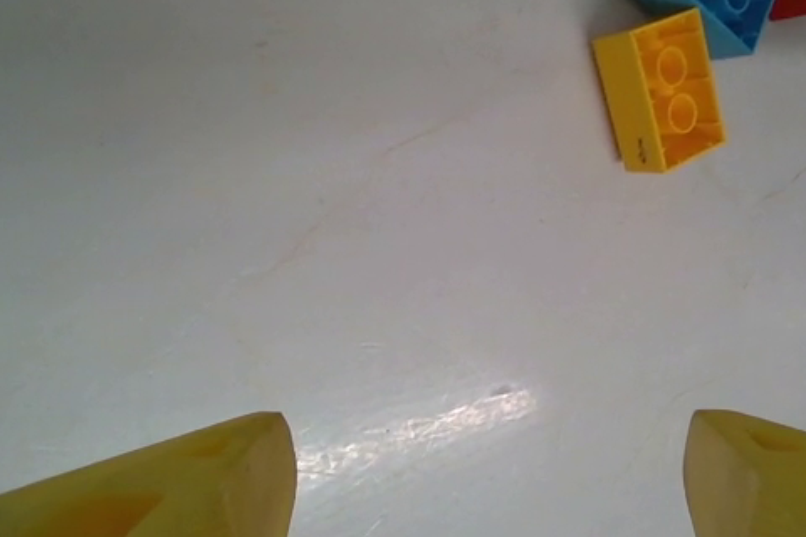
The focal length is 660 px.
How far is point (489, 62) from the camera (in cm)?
20.7
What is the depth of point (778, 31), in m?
0.274
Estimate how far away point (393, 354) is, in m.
0.198
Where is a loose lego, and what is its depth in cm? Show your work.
Pixel: (662, 88)
Opposite edges: (643, 24), (679, 166)
Apparent span = √((679 − 643)² + (166 − 24)²) = 146 px
Actual span ≈ 4.8 cm
Distance = focal length × actual span ÷ apparent span = 660 × 4.8 ÷ 146 = 21.7 cm
